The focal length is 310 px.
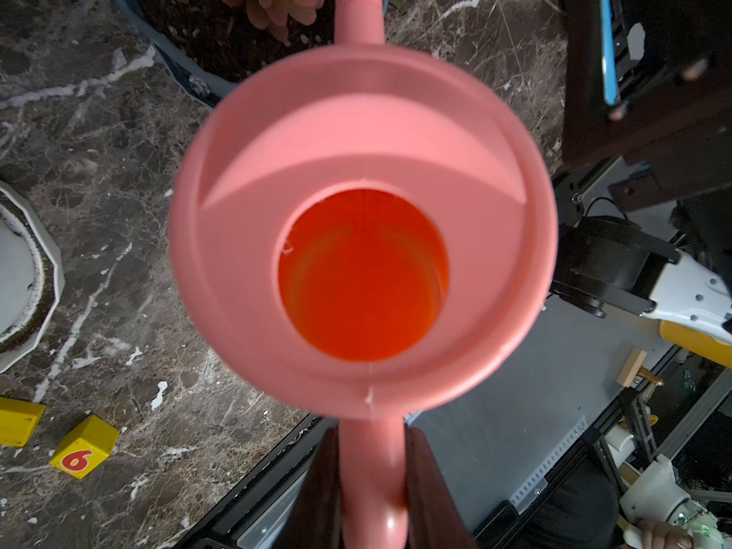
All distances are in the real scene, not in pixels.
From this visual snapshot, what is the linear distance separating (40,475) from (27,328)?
139 millimetres

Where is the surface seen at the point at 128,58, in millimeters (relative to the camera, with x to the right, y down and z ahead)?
(-171, -146, 222)

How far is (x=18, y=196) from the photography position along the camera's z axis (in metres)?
0.217

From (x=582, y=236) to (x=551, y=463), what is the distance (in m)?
0.514

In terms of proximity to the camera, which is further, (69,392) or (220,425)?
(220,425)

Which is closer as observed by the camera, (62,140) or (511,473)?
(62,140)

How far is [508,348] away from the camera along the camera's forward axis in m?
0.062

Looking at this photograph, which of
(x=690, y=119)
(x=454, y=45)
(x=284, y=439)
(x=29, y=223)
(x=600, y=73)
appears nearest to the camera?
(x=690, y=119)

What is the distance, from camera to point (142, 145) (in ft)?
0.787

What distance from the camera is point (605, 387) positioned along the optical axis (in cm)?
59.9

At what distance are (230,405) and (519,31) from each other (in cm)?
48.2

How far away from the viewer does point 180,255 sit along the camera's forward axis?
0.062m

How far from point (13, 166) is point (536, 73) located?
479 millimetres

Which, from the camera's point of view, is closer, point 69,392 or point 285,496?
point 69,392

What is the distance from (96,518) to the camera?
1.041 feet

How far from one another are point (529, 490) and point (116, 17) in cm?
84.4

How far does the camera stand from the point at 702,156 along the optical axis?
0.315 feet

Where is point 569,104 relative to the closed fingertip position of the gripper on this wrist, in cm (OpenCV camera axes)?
(7.9, -11.2, 2.3)

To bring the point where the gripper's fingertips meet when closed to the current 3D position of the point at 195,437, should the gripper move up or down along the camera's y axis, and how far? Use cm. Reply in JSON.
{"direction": "down", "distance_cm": 11.0}

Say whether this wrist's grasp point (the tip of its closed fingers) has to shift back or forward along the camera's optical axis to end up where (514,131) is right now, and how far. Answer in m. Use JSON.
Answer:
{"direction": "back", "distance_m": 0.030}

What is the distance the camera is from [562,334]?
0.498 meters

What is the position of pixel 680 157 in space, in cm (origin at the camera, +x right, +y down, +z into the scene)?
(10.7, -3.7, 10.1)

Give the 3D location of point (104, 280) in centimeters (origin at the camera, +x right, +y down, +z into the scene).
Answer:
(-21.5, 0.5, 25.9)

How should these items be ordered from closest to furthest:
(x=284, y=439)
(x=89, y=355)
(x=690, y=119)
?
(x=690, y=119), (x=89, y=355), (x=284, y=439)

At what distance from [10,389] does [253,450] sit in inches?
8.42

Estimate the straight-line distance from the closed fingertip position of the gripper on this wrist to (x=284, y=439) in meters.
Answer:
0.317

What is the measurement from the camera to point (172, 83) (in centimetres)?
23.4
